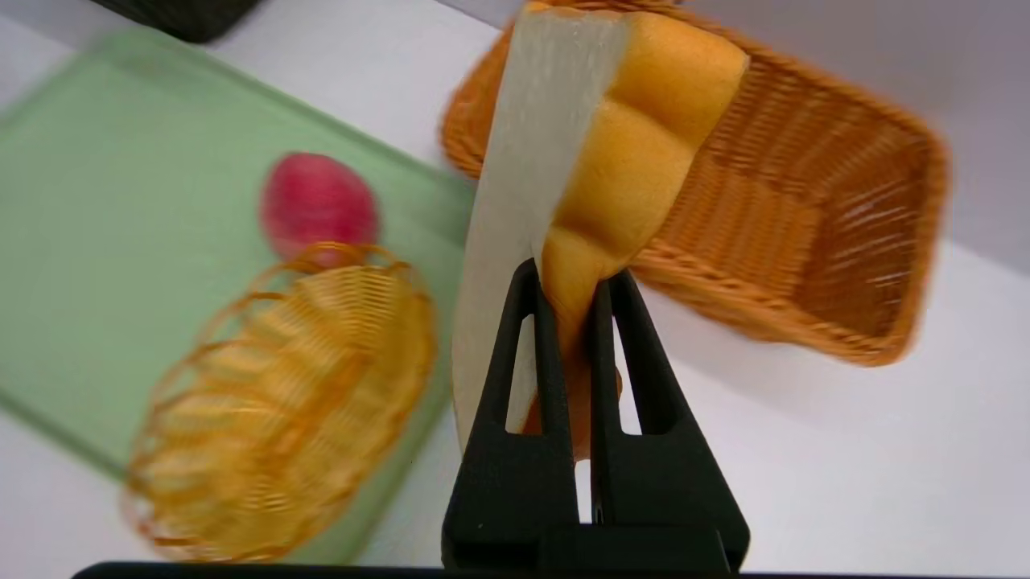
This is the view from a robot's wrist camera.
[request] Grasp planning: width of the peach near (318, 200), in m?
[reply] Best guess: 0.064 metres.
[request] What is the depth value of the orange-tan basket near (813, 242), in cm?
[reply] Its depth is about 39.0 centimetres.
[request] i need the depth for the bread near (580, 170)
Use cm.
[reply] The camera is 9.2 centimetres from the bread near (580, 170).
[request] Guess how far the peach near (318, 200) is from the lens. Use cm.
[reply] It's about 29.8 centimetres away.
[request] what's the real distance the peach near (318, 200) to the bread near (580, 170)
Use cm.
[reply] Roughly 24.4 centimetres in a straight line.
